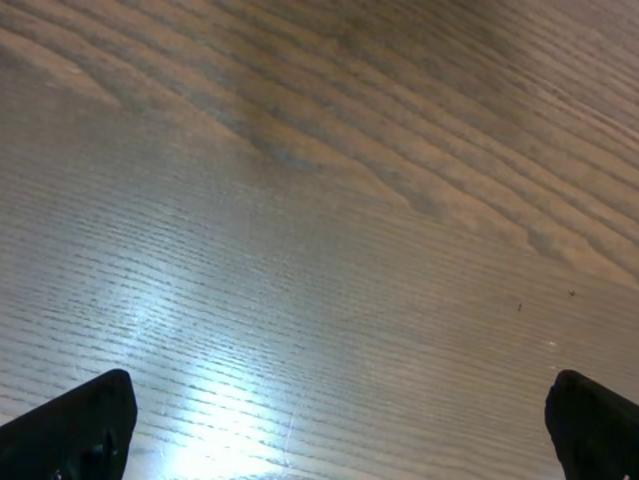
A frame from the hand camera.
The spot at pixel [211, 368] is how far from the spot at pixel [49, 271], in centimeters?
Approximately 9.9 cm.
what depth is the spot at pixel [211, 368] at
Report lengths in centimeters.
Close to 25.2 cm.
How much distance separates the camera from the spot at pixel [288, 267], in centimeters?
Its depth is about 24.6 cm.
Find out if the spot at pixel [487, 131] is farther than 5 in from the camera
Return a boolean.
true
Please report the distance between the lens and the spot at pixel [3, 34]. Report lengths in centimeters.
It's roughly 20.7 cm from the lens.
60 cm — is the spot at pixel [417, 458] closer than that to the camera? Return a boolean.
true
